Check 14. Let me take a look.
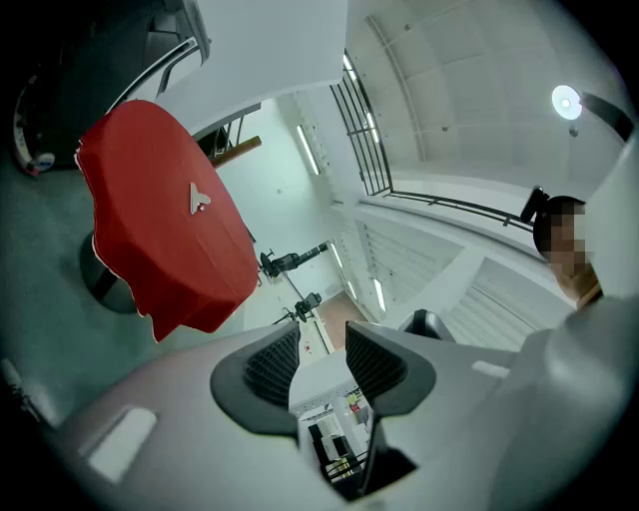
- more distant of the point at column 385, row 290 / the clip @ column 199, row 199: the point at column 385, row 290
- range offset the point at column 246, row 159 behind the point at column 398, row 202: 0.78 m
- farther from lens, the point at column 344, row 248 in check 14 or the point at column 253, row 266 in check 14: the point at column 344, row 248 in check 14
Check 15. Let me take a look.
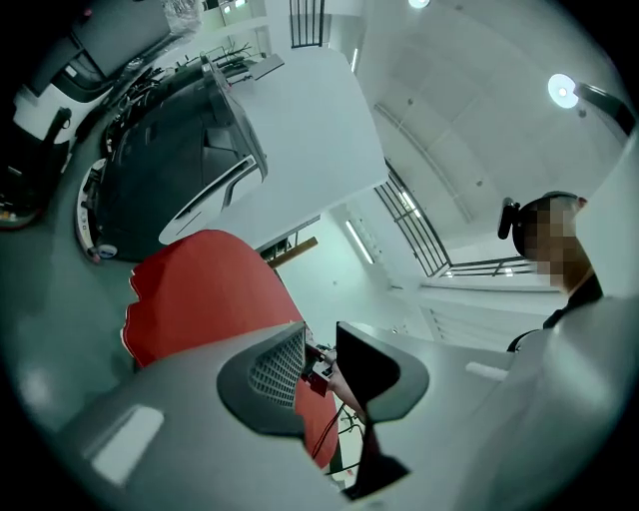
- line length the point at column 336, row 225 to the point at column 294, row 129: 2.89 m
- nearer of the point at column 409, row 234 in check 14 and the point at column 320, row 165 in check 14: the point at column 409, row 234 in check 14
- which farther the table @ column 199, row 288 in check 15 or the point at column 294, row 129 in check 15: the point at column 294, row 129 in check 15
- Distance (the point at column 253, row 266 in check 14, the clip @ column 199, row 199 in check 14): 0.47 m
